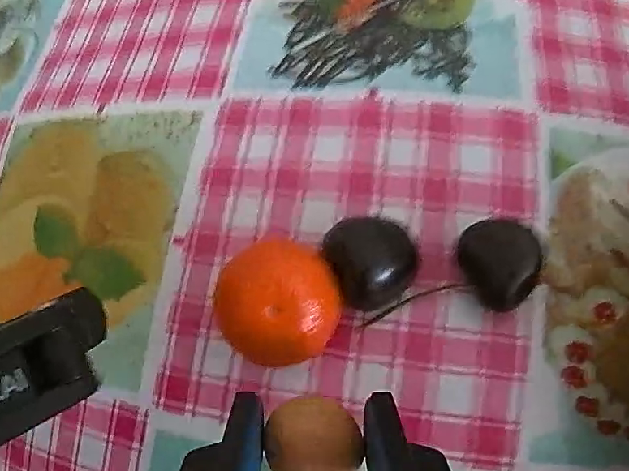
Input: Does the tangerine at pixel x=276, y=295 or the small round brown fruit at pixel x=312, y=434 sit farther from the camera? Answer in a sentence.
Output: The tangerine lies farther out.
Input: For my lab report, what is the width of the tangerine at pixel x=276, y=295? Use centimeters. Tell me briefly.
Output: 3.7 cm, roughly.
